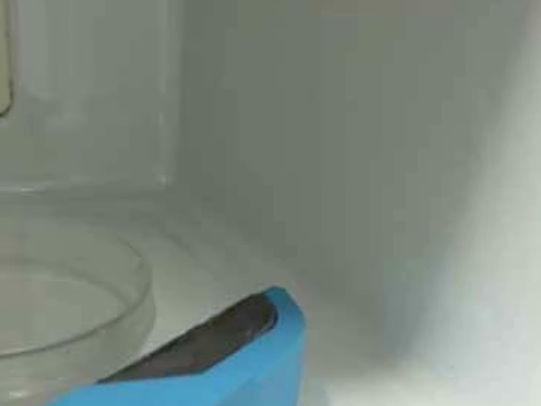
From where this photo was taken, how far away is the point at x=438, y=69?
=> The camera is 0.161 m from the point at x=438, y=69.
Does the point at x=408, y=29 appear deeper in the image than the point at x=513, y=56? Write 1 for yes and 0 for no.
=> 1
From this vantage point, how far off is the point at x=523, y=322?
=> 0.145 m from the camera.
Where along the depth axis is the point at x=367, y=38, counting from the camera?
=> 0.182 m, roughly.
What is the distance between the camera and the point at x=466, y=266?
=> Around 0.157 m.
